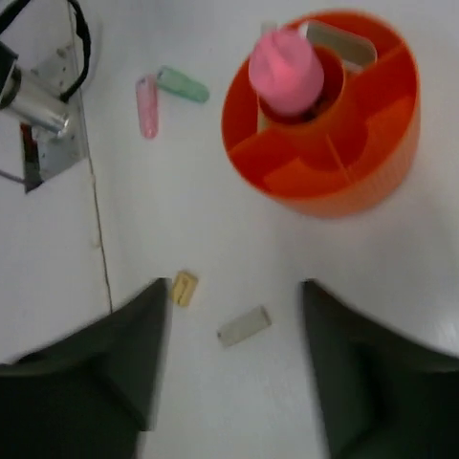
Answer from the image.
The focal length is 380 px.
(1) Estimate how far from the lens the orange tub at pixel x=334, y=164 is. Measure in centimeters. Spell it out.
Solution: thirty centimetres
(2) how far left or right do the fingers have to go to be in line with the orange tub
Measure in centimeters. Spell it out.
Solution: eight centimetres to the right
